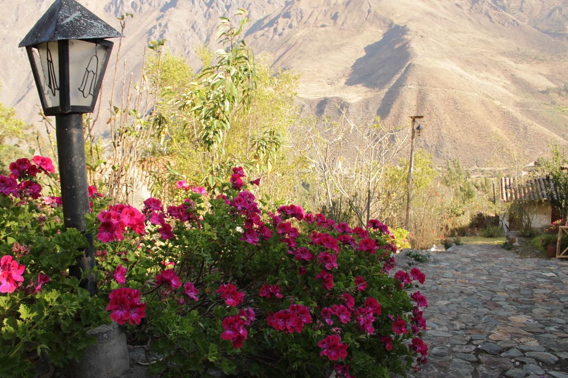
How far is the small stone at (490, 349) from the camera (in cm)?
329.9
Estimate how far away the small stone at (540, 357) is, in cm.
314.5
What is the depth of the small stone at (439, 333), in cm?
361.9
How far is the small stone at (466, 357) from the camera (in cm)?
310.9
